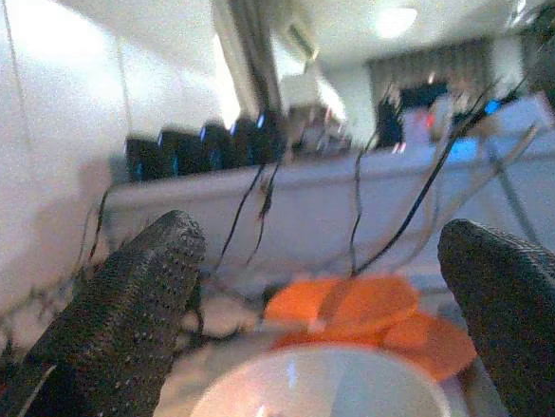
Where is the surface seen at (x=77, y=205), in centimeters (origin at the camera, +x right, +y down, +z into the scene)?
(-38.4, -0.5, 74.3)

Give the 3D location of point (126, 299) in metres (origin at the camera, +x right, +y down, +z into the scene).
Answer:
(-0.025, 0.015, 0.065)

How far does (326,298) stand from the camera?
0.53 meters

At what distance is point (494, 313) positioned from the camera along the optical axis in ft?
0.24

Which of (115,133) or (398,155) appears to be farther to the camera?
(115,133)

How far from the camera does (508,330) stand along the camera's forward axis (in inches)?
2.70

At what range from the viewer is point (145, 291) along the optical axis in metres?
0.07

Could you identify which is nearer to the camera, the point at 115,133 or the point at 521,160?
the point at 521,160

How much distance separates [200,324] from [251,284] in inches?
5.20

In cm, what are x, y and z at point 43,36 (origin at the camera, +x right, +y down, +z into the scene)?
(-42.8, -31.4, 70.3)

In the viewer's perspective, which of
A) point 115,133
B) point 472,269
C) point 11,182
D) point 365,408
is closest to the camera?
point 472,269

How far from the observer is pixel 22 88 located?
659mm

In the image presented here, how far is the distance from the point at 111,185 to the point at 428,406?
2.512 feet

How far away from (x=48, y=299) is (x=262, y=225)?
38.0cm

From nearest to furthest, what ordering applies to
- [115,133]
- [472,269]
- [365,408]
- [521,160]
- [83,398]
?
[83,398] → [472,269] → [365,408] → [521,160] → [115,133]

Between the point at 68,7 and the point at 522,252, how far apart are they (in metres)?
0.93

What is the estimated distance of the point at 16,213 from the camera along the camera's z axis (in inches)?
24.87

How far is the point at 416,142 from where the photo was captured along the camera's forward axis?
2.060ft

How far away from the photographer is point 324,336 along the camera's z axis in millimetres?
402

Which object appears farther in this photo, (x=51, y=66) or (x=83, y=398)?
(x=51, y=66)

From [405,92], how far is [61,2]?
67.8cm

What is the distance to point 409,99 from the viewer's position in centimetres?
63.1

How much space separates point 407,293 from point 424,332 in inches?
1.95
